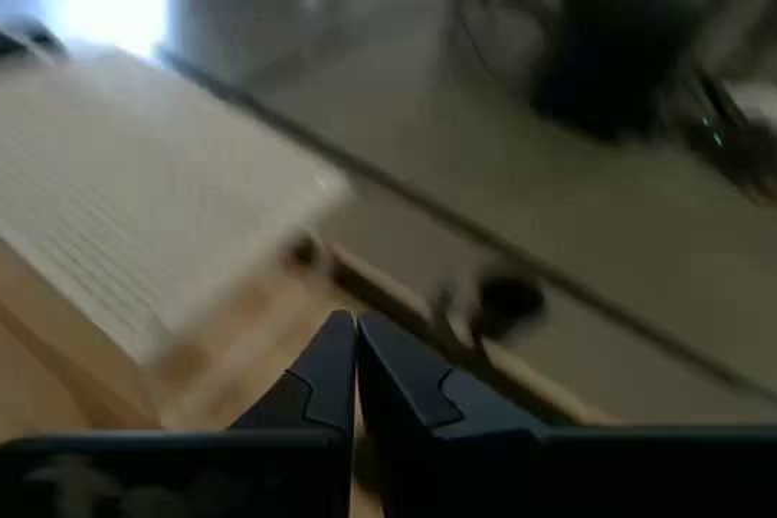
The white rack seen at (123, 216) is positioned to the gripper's left.
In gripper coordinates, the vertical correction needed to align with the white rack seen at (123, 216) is 3.2 cm down.
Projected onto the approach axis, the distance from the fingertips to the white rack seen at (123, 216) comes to 21.7 cm.
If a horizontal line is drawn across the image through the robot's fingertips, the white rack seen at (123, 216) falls above it.
